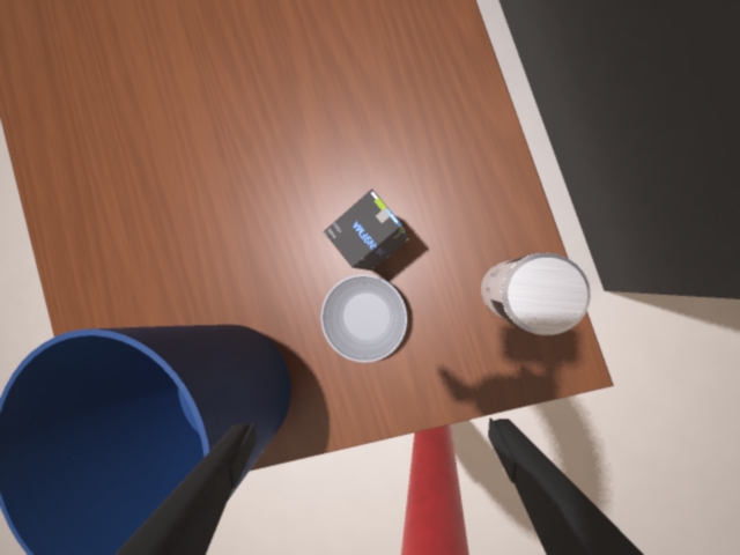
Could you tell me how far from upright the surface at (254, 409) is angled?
6 degrees.
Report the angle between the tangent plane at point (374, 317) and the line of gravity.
90 degrees.
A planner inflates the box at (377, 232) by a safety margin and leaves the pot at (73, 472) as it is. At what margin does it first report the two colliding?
15 cm.
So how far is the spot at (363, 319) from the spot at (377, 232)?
14 cm.
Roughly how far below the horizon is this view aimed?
79 degrees.
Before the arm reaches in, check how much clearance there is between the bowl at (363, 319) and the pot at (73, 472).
7 cm.
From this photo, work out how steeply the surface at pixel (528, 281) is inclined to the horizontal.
0 degrees.
